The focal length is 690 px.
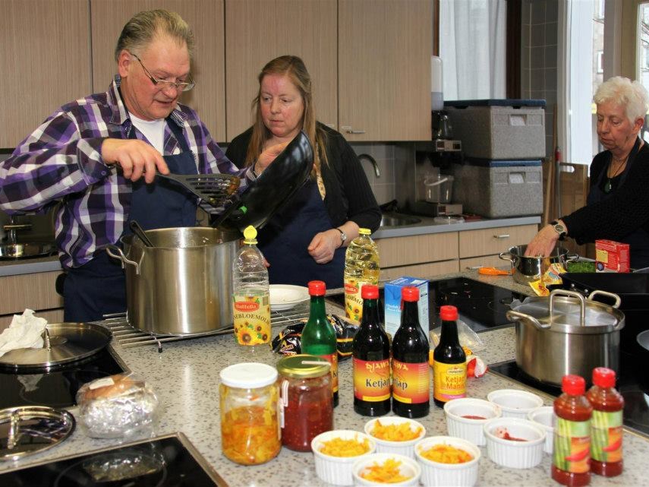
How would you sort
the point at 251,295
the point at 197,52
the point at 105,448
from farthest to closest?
the point at 197,52, the point at 251,295, the point at 105,448

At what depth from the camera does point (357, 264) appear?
1584mm

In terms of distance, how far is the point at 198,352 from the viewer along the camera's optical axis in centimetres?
147

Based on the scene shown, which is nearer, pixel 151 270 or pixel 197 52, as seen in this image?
pixel 151 270

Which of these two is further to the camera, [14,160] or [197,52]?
[197,52]

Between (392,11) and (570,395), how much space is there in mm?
2923

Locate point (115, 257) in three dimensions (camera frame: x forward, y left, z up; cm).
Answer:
(148, 45, -3)

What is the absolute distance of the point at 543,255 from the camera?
223 cm

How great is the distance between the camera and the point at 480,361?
130 centimetres

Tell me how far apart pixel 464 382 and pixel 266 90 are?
4.85ft

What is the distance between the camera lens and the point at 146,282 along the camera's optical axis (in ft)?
4.69

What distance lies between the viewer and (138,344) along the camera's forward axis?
1506 millimetres

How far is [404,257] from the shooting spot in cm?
338

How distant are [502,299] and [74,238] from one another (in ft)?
3.84

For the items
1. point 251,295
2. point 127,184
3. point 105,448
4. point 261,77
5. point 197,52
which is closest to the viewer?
point 105,448

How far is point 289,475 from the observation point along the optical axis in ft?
3.16

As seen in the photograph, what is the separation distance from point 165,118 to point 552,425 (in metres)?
1.40

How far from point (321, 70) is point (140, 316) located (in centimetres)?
210

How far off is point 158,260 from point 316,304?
0.38 meters

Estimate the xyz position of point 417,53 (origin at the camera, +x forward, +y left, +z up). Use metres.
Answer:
(3.59, -0.48, 0.99)

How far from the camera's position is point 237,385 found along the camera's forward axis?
964mm

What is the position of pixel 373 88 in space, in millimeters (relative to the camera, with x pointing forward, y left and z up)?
(3464, -249, 780)

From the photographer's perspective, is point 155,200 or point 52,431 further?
point 155,200
